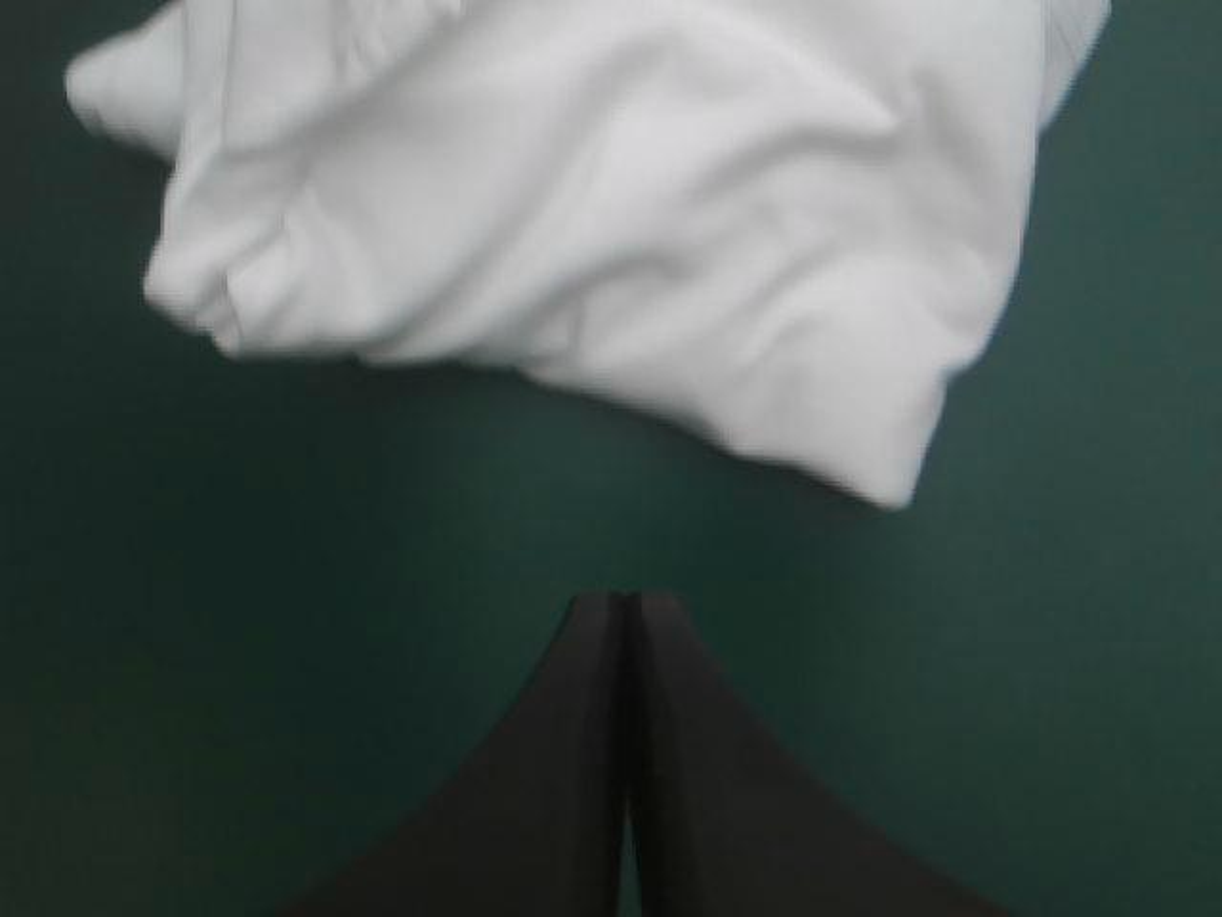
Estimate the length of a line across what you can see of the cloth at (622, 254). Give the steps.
Actual size ≈ 23.0 cm
Edges: (155, 254), (1018, 254)
Size in pixels = 1018 - 155 = 863 px
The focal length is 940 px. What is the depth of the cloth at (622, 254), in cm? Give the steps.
Distance from the camera = focal length · actual size / size in pixels = 940 · 23.0 / 863 = 25.1 cm
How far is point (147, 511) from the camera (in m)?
0.292
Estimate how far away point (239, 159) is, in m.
0.251
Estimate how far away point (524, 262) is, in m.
0.252
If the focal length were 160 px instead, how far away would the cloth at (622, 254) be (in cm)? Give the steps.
Distance from the camera = focal length · actual size / size in pixels = 160 · 23.0 / 863 = 4.3 cm
